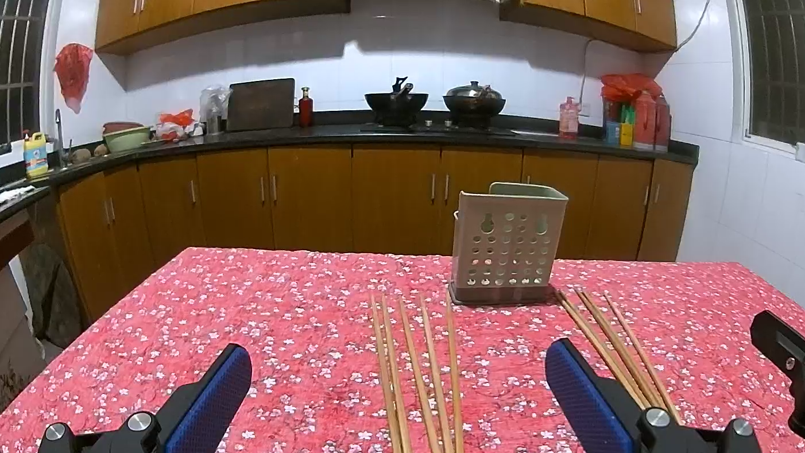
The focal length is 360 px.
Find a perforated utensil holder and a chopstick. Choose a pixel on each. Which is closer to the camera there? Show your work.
Perforated utensil holder: pixel (506, 231), depth ~ 40.6 cm
Chopstick: pixel (429, 342), depth ~ 36.1 cm
Depths: 36.1 < 40.6
Answer: chopstick
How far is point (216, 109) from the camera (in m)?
1.80
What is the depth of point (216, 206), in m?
1.53
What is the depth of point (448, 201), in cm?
156.7
